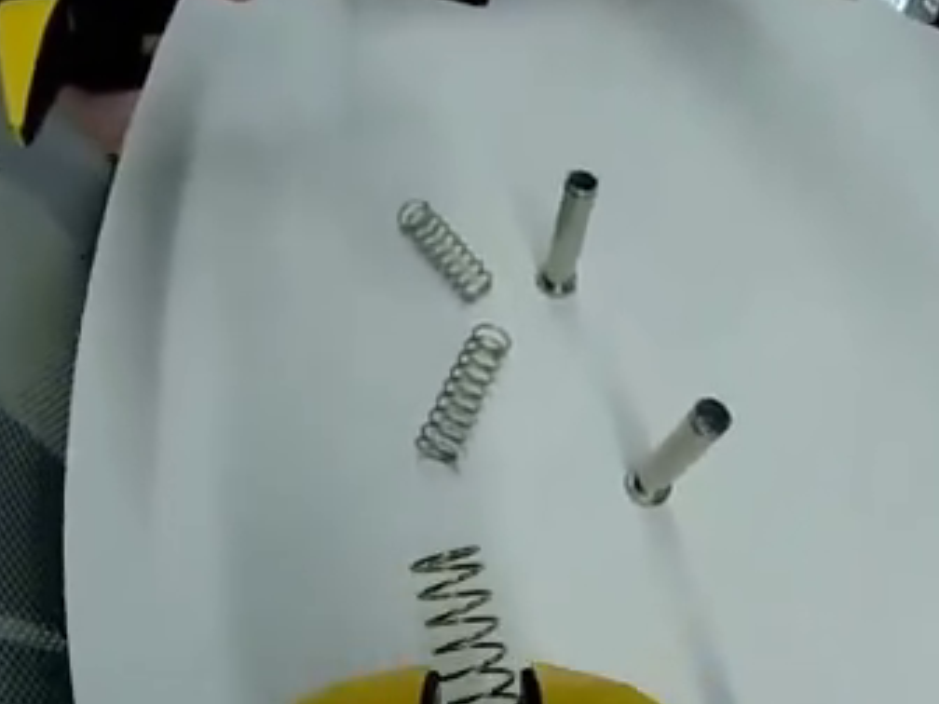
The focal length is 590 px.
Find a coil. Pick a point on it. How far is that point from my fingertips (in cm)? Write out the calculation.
Where the fingertips would meet: pixel (478, 683), depth ≈ 12.5 cm
Coil: pixel (456, 409), depth ≈ 21.0 cm
Ahead = object depth − fingertip depth = 21.0 − 12.5 = 8.5 cm
Right of the fingertips ≈ -0.6 cm
Down from the fingertips ≈ -6.3 cm
Distance = √(ahead² + right² + down²) = √(8.5² + (-0.6)² + (-6.3)²) = 10.6 cm
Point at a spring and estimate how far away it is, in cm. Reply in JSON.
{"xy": [456, 264], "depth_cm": 23.5}
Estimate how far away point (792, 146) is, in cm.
30.1
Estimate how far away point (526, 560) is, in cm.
19.0
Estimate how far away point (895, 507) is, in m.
0.20
